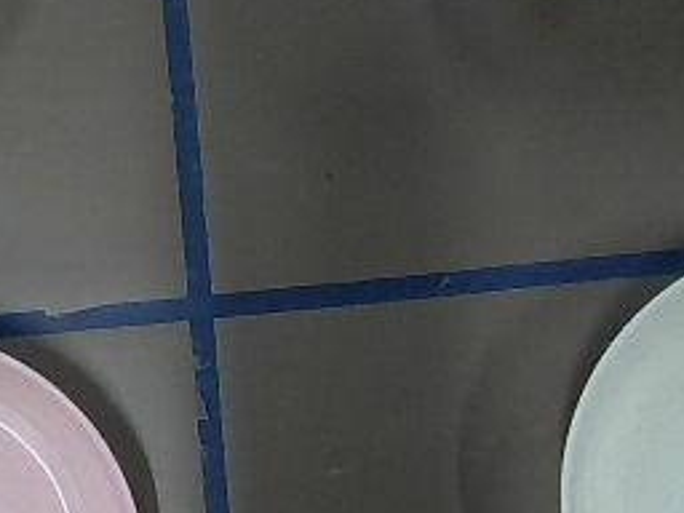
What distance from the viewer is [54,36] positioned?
0.497m

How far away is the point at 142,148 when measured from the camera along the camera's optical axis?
504 millimetres

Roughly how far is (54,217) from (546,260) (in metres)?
0.204

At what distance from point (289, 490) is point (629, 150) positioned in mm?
198

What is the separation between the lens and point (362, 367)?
522 millimetres

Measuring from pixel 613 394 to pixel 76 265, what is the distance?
0.225 metres

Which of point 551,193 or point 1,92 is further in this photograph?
point 551,193

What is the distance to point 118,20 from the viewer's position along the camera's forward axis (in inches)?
19.69

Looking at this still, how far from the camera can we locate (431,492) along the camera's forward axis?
52.8 cm

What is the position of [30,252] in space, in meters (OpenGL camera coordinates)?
(-0.128, 0.002, -0.500)

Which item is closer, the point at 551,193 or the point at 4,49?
the point at 4,49

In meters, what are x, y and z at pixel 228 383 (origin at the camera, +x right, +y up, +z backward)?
(-0.047, -0.053, -0.514)

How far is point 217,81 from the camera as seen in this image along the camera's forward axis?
507 millimetres

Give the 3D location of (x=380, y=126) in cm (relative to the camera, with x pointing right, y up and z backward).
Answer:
(1.5, 5.2, -51.9)

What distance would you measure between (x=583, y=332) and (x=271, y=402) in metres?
0.133

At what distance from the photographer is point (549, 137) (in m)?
0.530

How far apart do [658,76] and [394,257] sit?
0.425ft

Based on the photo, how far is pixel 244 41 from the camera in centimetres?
50.9

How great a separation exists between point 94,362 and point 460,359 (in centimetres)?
15.3

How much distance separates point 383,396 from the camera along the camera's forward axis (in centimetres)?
52.4
